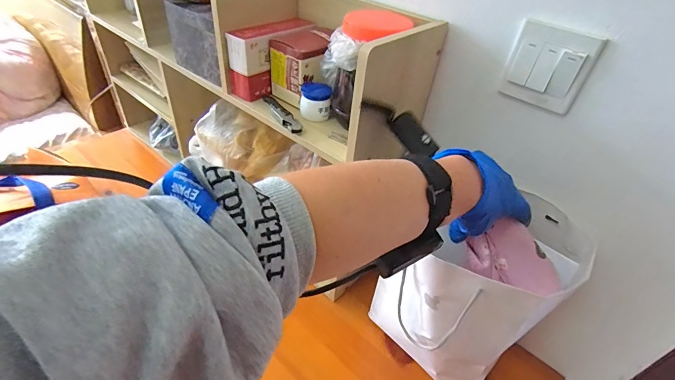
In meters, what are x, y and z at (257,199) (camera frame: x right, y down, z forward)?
(-0.038, 0.005, 0.170)

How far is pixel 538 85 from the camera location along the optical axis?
41.6 cm

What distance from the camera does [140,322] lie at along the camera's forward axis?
131 millimetres

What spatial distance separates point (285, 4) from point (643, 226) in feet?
1.92

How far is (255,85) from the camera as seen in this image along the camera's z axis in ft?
1.81

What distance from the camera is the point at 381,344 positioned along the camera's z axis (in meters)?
0.60

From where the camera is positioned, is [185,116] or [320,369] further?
[185,116]

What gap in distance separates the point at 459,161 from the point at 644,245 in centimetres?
30.3

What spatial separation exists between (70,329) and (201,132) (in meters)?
0.56

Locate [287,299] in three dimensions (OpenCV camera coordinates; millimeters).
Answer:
(-26, 57, 186)

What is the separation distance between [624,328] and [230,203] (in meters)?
0.56

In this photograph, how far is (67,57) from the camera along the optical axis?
1.39m

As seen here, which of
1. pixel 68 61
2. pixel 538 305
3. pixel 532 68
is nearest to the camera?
pixel 538 305

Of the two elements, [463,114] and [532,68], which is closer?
[532,68]

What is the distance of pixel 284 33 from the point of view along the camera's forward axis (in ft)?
1.78

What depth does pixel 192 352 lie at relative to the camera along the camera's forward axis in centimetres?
14.4

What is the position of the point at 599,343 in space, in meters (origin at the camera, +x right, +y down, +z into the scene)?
(0.376, 0.221, 0.510)

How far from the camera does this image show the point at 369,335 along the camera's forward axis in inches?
24.07

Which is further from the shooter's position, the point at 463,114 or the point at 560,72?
the point at 463,114

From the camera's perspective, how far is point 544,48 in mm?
396

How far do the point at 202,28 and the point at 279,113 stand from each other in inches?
7.47

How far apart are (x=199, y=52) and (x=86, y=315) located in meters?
0.55

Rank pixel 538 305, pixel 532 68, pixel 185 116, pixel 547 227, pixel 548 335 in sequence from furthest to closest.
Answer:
pixel 185 116 → pixel 548 335 → pixel 547 227 → pixel 532 68 → pixel 538 305
